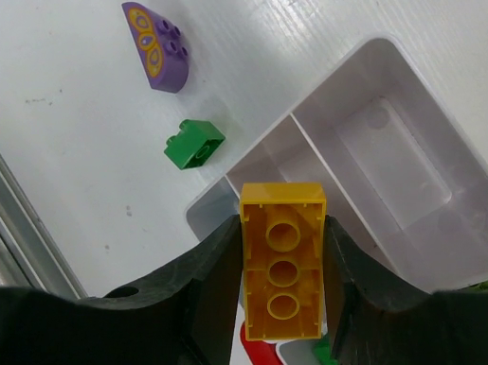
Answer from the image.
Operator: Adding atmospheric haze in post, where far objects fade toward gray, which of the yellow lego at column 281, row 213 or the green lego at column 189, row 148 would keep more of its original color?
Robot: the yellow lego
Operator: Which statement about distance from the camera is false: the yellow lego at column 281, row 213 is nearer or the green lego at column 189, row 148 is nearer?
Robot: the green lego is nearer
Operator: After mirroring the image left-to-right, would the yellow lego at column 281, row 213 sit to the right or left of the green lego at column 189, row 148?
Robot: left
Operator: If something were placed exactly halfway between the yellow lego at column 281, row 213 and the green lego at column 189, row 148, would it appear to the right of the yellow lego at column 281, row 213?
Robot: no
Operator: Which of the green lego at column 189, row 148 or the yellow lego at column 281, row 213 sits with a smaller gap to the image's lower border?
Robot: the yellow lego
